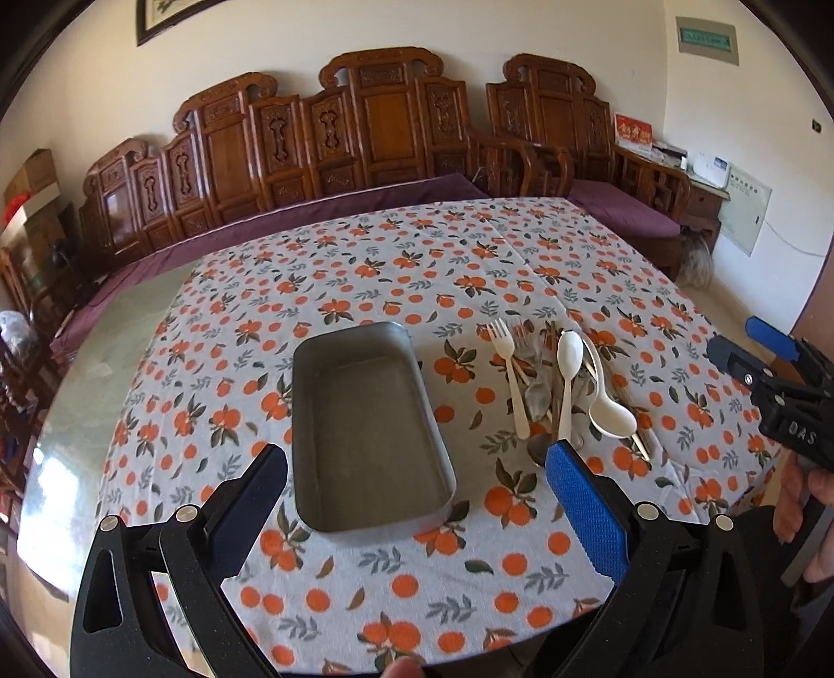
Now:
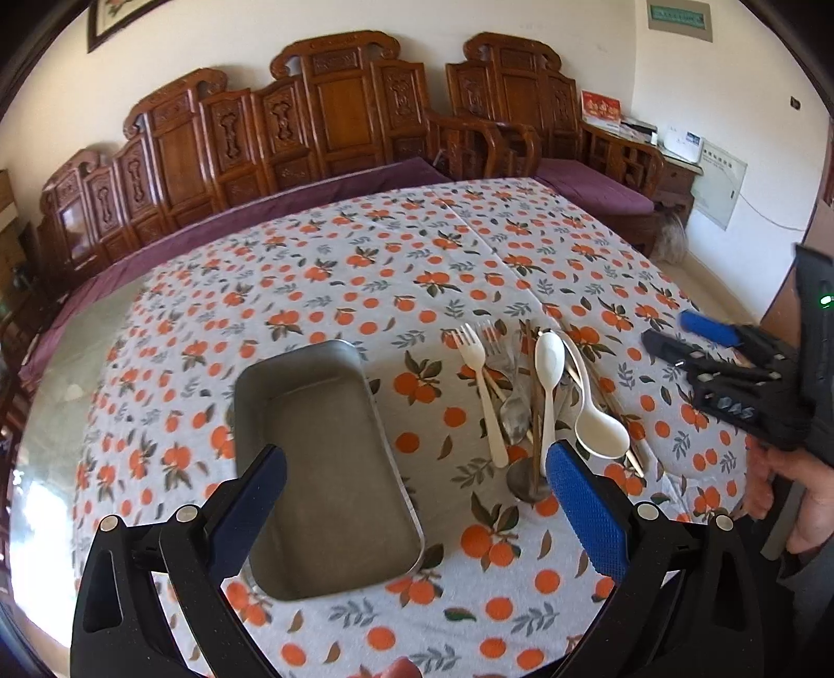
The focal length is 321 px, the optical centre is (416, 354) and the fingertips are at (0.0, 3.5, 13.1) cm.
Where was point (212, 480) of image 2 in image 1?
[260, 438]
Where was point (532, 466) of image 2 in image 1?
[550, 441]
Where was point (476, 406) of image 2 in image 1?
[504, 388]
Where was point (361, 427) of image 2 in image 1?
[404, 398]
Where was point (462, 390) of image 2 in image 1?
[493, 374]
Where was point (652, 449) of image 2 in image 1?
[658, 438]
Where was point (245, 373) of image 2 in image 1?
[303, 345]
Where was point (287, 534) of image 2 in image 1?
[329, 485]
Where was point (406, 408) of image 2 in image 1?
[444, 386]
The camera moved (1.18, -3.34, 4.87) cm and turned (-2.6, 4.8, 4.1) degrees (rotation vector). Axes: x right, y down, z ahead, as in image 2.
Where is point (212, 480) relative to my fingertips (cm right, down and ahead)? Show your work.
In image 1: (260, 438)
Lens distortion: too large to triangulate
Depth ≈ 25.1 cm
Right of the camera ≈ -20.1 cm
Down from the camera ≈ 12.3 cm
Offset = (right, down, depth) - fingertips = (-20.1, 12.3, 25.1) - (0.0, 3.5, 13.1) = (-20.1, 8.8, 12.0) cm
Would closing now pinch that exact spot? no
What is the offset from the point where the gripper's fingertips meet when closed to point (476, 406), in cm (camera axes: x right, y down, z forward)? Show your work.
In image 1: (504, 388)
Lens distortion: small
Without the rotation = (504, 388) rotated by (2.6, -4.8, -4.1) degrees = (477, 368)
Disparity in y = 368 - 406 = -38 px
Pixels from centre = 368 - 354 = 14 px
Depth = (focal length * move down - pixels from centre * move ahead) / disparity = (321 * (-3.34) - 14 * 4.87) / (-38) = (-1072.14 - 68.18) / (-38) = -1140.32 / (-38) = 30.0 cm
Right of the camera ≈ 5.7 cm
Down from the camera ≈ 5.0 cm
Offset = (right, down, depth) - fingertips = (5.7, 5.0, 30.0) - (0.0, 3.5, 13.1) = (5.7, 1.5, 16.9) cm
Would closing now pinch that exact spot? no
